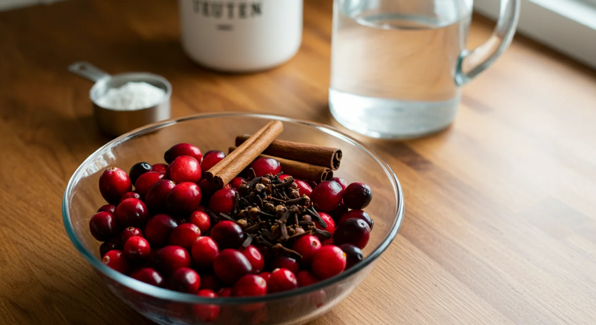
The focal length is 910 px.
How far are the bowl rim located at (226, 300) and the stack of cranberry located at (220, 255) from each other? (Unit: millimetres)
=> Approximately 36 mm
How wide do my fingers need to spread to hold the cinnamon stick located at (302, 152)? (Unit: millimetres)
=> Approximately 10 mm
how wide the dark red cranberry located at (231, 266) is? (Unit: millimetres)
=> Approximately 17 mm
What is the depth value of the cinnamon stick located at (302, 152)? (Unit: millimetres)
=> Approximately 521 mm
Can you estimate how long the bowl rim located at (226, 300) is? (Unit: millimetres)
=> Approximately 156 mm
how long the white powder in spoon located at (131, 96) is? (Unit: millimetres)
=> Approximately 46 mm
